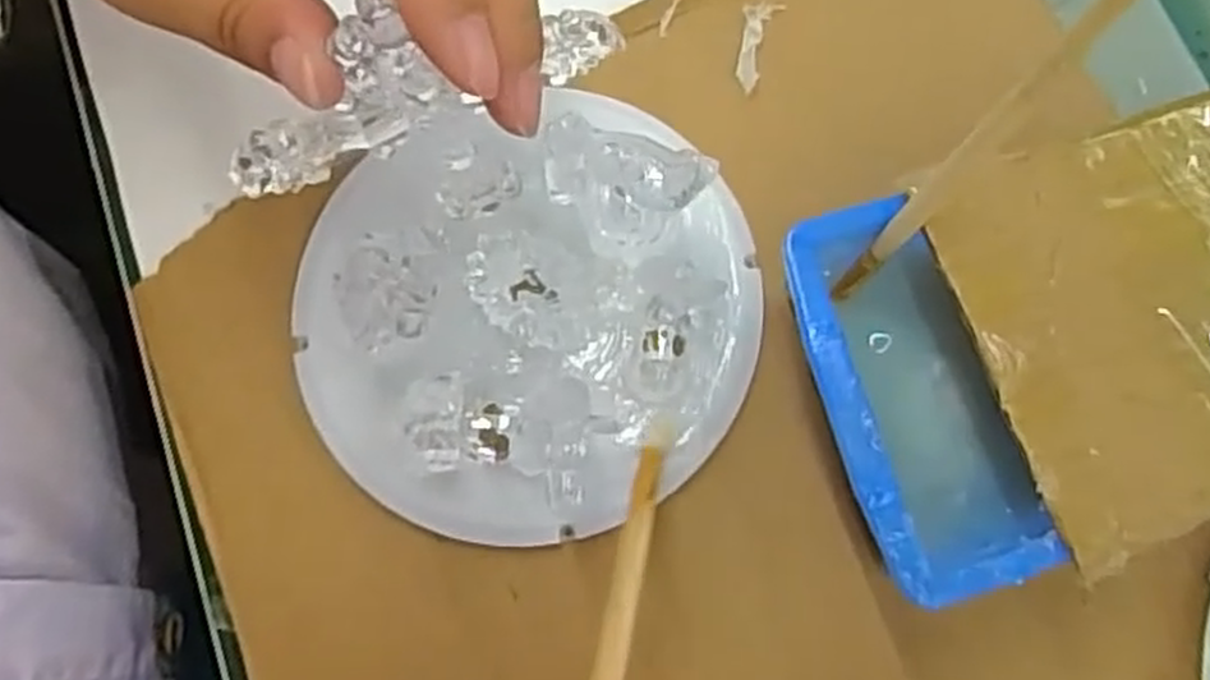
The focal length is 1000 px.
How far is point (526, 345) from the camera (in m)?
0.26
